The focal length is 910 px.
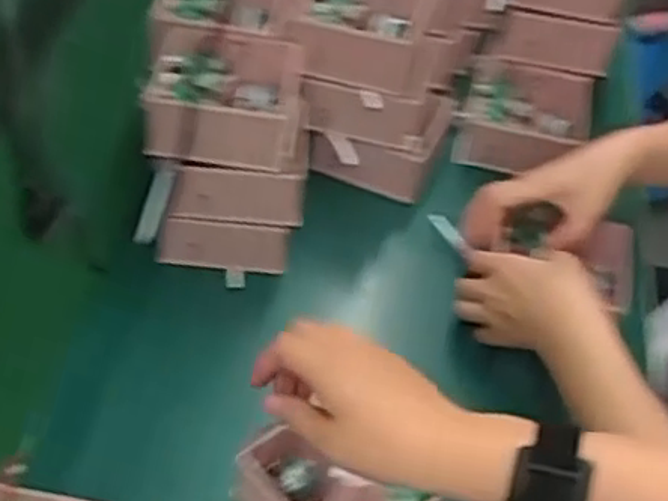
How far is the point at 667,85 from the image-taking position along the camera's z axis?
1.755 meters

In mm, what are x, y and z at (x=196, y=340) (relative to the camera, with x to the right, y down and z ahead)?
(-111, 73, 720)

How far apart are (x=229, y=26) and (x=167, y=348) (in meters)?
0.258

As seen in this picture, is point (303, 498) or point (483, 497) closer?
point (483, 497)

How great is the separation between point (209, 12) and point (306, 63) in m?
0.088

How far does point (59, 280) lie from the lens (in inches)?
26.49

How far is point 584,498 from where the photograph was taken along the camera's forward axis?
1.369 ft

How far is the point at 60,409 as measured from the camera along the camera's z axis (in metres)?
0.656

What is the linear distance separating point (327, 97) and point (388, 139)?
0.212 feet

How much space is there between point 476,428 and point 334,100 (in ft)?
1.289

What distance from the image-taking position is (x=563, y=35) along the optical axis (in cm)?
87.8

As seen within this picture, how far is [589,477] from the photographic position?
1.357ft

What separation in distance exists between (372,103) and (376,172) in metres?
0.072

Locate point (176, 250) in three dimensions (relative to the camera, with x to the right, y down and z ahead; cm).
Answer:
(-12.6, 0.0, 71.9)

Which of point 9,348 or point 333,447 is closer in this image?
point 333,447

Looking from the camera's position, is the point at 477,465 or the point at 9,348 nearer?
the point at 477,465

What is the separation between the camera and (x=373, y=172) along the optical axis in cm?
80.8

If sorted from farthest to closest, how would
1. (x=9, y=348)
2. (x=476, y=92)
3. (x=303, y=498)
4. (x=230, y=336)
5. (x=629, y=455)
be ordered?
1. (x=476, y=92)
2. (x=230, y=336)
3. (x=9, y=348)
4. (x=303, y=498)
5. (x=629, y=455)

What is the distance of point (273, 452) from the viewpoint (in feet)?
1.886

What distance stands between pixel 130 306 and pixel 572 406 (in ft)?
1.099

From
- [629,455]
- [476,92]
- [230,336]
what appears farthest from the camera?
[476,92]

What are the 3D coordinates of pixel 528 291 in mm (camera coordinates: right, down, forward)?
(134, 29, 644)

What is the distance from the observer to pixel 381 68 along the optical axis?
29.26 inches
